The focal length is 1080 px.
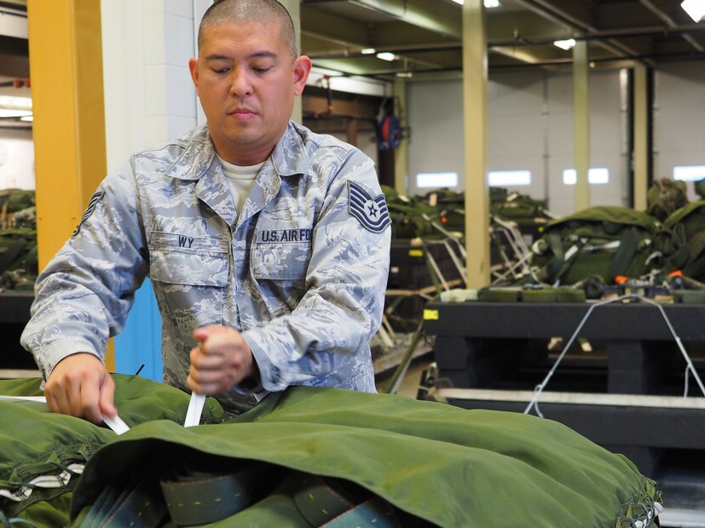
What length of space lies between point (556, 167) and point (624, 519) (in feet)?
70.4

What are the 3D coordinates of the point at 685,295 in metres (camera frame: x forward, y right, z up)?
(5.04, 1.55, -0.15)

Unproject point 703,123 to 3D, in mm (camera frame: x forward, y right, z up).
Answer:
(21096, 6831, 2726)

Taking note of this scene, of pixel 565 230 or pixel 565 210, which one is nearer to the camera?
pixel 565 230

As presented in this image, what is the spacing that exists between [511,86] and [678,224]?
1656 cm

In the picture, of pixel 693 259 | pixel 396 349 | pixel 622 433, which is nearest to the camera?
pixel 622 433

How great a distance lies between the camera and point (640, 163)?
69.4 feet

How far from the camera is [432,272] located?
32.3 feet

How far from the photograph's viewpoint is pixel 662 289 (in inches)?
209

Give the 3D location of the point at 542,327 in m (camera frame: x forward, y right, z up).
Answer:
(5.24, 0.92, -0.31)

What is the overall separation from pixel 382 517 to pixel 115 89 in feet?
11.2

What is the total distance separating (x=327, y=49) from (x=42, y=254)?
44.5ft

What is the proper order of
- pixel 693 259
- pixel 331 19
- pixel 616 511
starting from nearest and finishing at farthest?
1. pixel 616 511
2. pixel 693 259
3. pixel 331 19

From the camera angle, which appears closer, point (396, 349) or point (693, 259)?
point (693, 259)

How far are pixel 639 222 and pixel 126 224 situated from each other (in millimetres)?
5297

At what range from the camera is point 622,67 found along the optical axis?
21.1 metres

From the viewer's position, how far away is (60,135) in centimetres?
413

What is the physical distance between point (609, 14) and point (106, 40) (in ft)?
45.1

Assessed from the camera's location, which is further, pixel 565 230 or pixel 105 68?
pixel 565 230

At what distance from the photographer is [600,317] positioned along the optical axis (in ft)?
16.6

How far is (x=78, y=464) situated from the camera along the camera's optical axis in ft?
4.47

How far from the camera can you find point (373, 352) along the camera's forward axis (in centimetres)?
951

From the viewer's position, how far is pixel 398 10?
44.8ft
